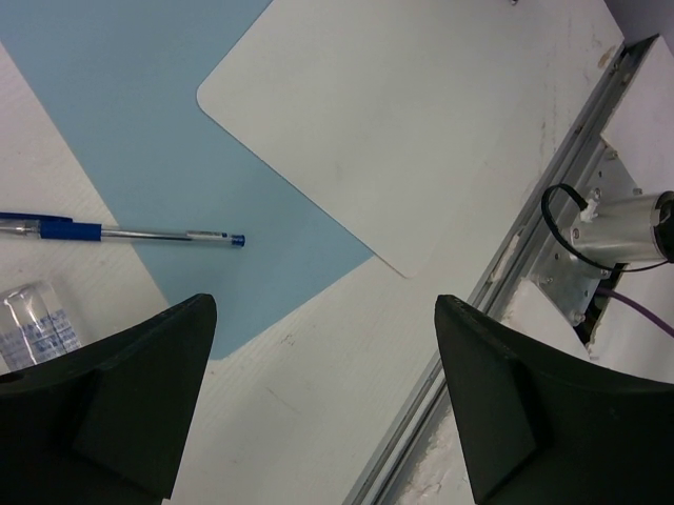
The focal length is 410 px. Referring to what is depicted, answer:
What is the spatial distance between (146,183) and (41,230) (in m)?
0.06

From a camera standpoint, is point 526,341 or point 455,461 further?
point 455,461

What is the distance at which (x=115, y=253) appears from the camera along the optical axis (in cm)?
24.4

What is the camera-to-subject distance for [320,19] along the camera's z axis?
1.021ft

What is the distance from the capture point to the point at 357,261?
0.32 m

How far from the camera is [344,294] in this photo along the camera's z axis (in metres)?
0.31

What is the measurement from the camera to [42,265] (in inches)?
8.94

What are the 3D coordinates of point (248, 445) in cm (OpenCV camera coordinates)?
(-6.2, 12.7, 27.6)

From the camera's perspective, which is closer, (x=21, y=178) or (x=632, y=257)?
(x=21, y=178)

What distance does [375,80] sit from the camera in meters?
0.33

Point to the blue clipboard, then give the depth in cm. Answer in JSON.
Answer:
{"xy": [126, 116], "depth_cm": 24.9}

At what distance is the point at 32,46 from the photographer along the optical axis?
0.749 feet

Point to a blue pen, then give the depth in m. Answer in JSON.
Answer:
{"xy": [116, 231], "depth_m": 0.243}

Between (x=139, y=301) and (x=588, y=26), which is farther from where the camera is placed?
(x=588, y=26)

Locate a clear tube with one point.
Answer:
(38, 321)

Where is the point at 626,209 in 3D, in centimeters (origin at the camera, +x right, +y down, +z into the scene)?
(27.3, -4.6, 38.8)

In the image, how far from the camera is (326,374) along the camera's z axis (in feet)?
1.00

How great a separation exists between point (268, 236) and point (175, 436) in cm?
18.5

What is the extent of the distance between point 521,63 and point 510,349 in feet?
1.36

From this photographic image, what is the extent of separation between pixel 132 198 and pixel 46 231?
4.8 centimetres
